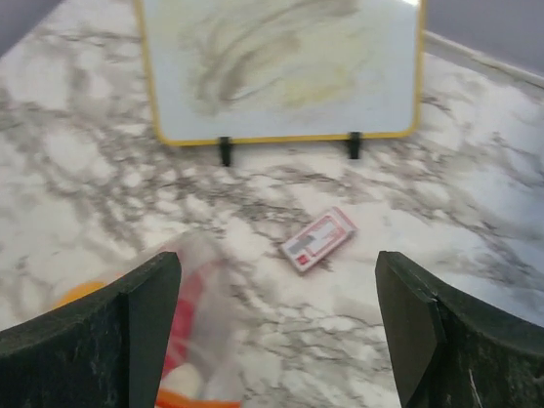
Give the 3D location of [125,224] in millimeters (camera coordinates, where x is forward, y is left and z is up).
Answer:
(485, 164, -24)

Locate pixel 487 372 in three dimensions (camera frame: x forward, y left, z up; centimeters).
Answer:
(6.5, -3.4, -2.7)

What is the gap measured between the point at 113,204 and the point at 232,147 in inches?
5.98

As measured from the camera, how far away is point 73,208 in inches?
19.70

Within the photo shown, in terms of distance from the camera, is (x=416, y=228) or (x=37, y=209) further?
(x=37, y=209)

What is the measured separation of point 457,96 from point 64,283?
50.7cm

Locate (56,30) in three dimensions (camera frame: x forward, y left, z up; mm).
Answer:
(626, 310, 249)

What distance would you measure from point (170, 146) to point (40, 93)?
20.7cm

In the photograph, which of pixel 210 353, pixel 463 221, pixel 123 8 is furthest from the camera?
pixel 123 8

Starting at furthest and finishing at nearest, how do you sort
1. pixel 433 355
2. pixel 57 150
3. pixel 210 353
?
1. pixel 57 150
2. pixel 210 353
3. pixel 433 355

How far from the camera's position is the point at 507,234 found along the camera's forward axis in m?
0.436

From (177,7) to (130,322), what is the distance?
415mm

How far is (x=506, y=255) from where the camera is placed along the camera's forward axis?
1.401 ft

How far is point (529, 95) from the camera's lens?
0.508 metres

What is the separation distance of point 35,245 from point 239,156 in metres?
0.248

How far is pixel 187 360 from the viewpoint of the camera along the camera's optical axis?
1.243ft

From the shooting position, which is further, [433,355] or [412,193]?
[412,193]

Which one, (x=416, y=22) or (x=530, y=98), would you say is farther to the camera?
(x=530, y=98)

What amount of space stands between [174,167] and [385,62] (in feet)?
0.877

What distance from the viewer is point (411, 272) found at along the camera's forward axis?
115mm

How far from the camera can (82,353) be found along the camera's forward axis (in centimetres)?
8.2

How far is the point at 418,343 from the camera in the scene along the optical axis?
0.100 metres

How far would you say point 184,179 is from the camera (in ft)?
1.650
